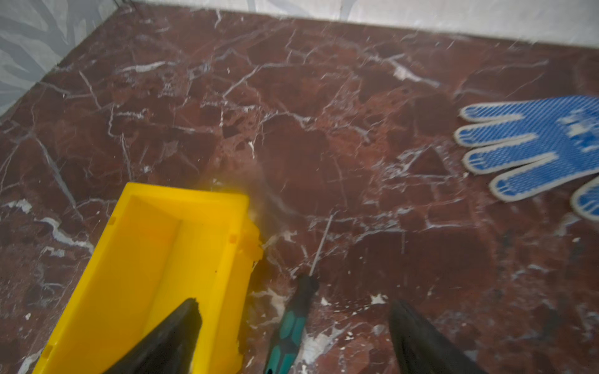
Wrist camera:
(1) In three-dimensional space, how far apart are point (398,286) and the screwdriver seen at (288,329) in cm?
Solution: 11.1
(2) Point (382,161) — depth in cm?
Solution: 25.9
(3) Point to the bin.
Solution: (155,268)
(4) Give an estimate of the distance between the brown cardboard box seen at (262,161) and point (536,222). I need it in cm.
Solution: No brown cardboard box in view
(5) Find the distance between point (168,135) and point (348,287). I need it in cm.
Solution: 32.0
